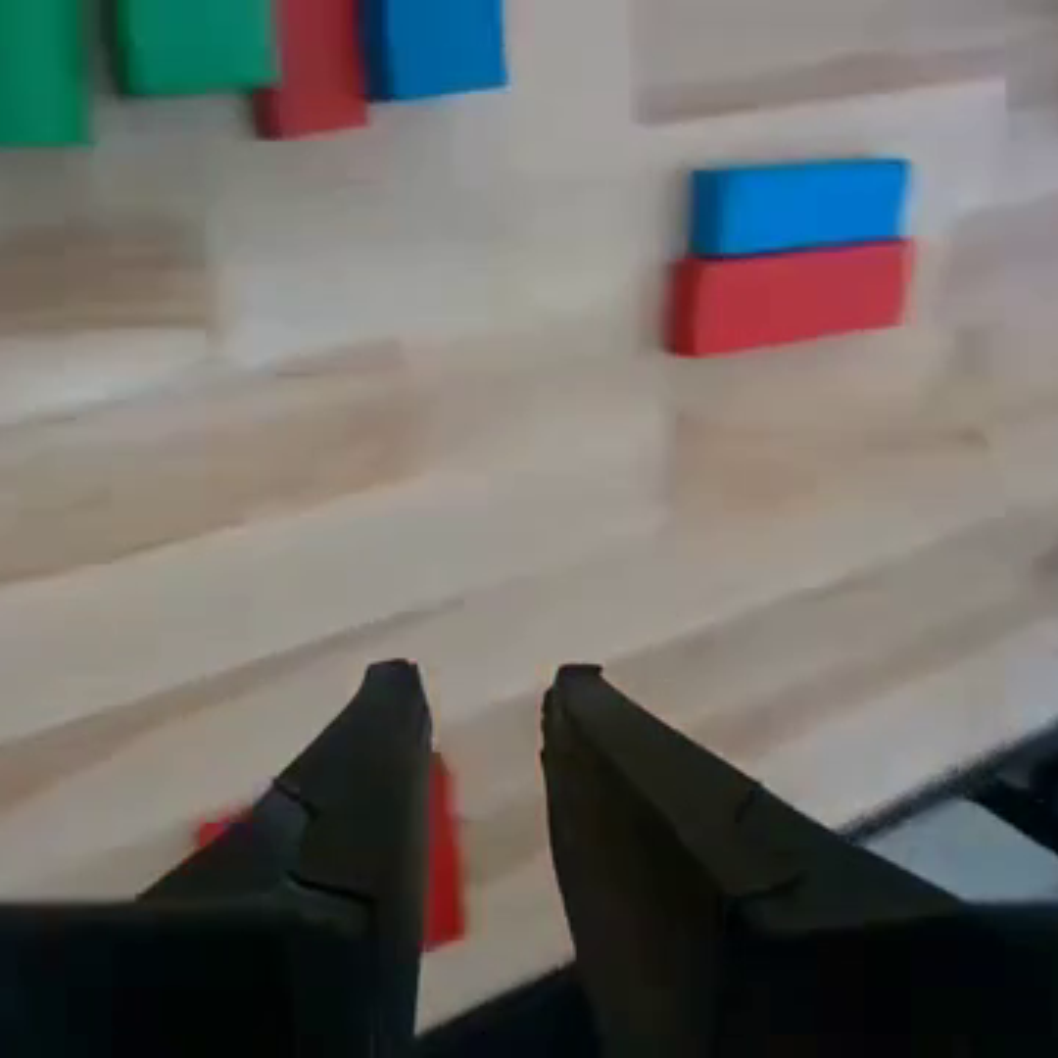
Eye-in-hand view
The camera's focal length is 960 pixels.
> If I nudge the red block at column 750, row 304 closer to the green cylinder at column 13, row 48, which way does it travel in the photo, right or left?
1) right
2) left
2)
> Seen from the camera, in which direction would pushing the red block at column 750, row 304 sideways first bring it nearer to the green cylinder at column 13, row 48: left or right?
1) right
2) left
2)
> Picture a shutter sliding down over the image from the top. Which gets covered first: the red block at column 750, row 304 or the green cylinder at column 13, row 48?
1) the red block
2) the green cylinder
2)
